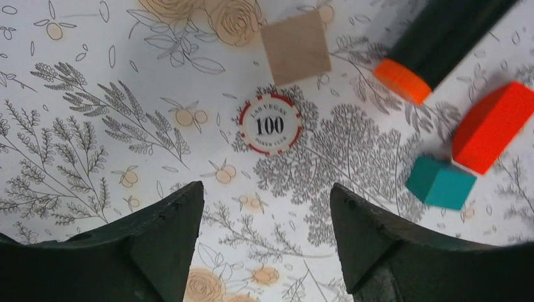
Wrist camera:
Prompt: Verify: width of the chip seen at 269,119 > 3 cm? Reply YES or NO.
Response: YES

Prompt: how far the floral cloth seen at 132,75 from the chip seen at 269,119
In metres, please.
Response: Estimated: 0.090 m.

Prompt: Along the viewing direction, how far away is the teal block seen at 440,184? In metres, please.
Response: It's roughly 0.163 m from the lens.

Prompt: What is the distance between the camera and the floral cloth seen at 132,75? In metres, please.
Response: Roughly 0.169 m from the viewpoint.

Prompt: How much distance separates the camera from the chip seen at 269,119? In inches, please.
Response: 6.9 in or so.

